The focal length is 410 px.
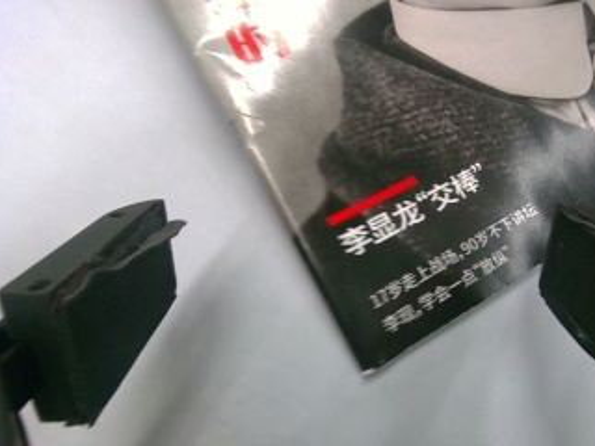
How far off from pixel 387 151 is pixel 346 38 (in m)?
0.04

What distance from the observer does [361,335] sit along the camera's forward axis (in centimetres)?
10.8

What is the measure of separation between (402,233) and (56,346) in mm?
84

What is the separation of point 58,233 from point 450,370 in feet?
0.39

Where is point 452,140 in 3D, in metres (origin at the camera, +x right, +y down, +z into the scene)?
(0.047, -0.025, 0.119)

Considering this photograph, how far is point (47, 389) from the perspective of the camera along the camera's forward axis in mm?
63

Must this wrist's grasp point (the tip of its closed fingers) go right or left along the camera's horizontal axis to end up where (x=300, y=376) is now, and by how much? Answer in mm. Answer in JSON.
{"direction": "left", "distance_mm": 19}

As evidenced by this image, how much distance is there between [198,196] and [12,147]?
62 millimetres

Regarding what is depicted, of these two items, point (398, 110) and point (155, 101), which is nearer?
point (398, 110)

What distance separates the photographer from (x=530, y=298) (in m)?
0.11

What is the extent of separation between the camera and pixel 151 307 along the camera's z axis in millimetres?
83

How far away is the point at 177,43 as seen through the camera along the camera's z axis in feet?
0.50

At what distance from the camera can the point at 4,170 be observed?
0.13m

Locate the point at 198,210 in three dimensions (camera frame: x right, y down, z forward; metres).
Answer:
(-0.030, -0.004, 0.126)

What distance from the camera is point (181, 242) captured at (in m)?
0.12

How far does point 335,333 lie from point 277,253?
2.8 cm

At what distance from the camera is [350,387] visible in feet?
0.35

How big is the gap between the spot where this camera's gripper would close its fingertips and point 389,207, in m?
0.01

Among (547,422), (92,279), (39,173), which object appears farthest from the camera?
(39,173)

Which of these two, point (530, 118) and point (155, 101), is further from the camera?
point (155, 101)

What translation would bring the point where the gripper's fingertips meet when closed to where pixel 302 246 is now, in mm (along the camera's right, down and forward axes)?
(-18, 5, 4)

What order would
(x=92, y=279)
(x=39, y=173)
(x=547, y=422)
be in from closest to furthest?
1. (x=92, y=279)
2. (x=547, y=422)
3. (x=39, y=173)

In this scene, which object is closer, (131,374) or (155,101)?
(131,374)

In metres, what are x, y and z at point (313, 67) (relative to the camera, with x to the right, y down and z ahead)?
(0.005, -0.048, 0.124)

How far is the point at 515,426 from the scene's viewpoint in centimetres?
10.1

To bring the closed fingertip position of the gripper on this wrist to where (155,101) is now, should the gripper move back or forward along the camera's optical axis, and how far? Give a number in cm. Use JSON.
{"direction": "forward", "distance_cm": 3.2}

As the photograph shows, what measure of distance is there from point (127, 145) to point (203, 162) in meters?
0.03
